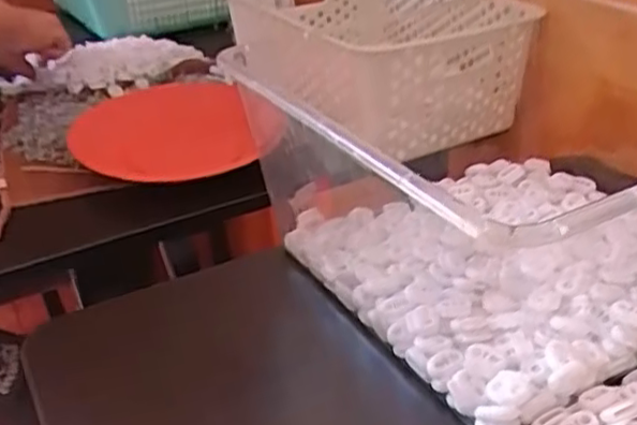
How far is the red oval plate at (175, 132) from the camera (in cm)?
79.8
